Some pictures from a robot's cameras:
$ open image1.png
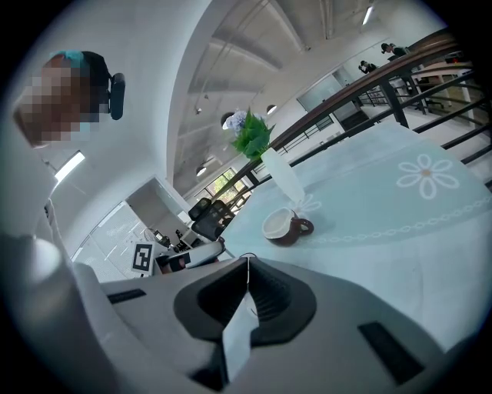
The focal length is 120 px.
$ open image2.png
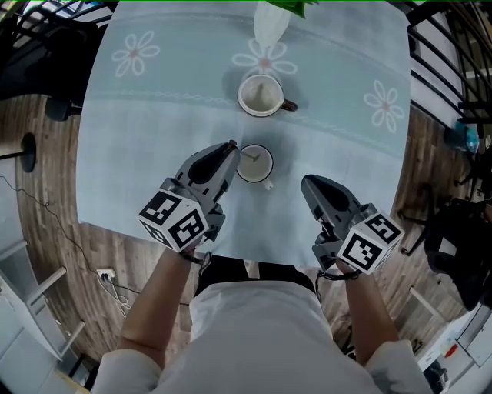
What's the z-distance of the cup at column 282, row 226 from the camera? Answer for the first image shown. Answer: approx. 25.6 centimetres
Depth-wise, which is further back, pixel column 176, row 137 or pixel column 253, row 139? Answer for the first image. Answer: pixel column 176, row 137
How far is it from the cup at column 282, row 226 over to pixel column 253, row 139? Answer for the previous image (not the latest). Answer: approx. 25.1 centimetres
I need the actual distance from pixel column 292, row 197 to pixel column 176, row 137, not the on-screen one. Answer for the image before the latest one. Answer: approx. 205.9 centimetres
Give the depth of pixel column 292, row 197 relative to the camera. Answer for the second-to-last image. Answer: approx. 40.8 centimetres
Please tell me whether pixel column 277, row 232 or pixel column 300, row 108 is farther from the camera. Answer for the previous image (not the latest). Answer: pixel column 300, row 108
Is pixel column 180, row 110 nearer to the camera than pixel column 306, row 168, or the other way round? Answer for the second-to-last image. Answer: pixel column 306, row 168
